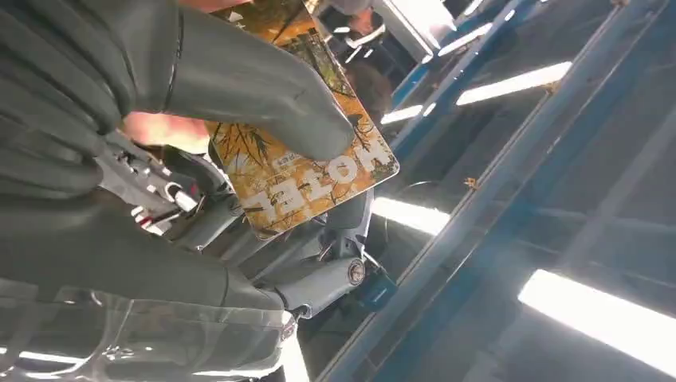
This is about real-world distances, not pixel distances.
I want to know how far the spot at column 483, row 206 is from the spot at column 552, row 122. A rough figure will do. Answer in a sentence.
distance from the spot at column 483, row 206 to the spot at column 552, row 122 is roughly 3 ft
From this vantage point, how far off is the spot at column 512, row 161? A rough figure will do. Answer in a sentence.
The spot at column 512, row 161 appears at a camera distance of 8 ft.
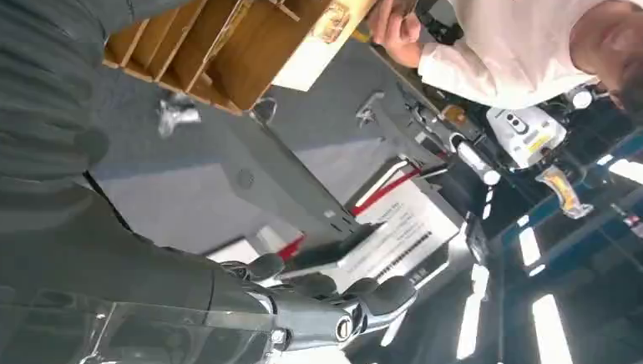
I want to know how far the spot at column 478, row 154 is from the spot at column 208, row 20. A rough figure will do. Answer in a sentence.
distance from the spot at column 478, row 154 to the spot at column 208, row 20 is roughly 7 ft
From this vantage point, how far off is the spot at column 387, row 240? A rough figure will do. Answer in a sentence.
The spot at column 387, row 240 appears at a camera distance of 25 ft.
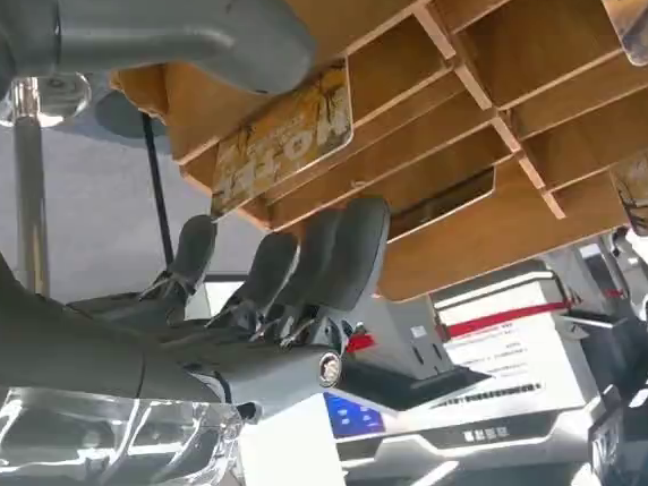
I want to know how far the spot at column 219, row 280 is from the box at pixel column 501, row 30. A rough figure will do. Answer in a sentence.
distance from the spot at column 219, row 280 to the box at pixel column 501, row 30 is roughly 11 ft
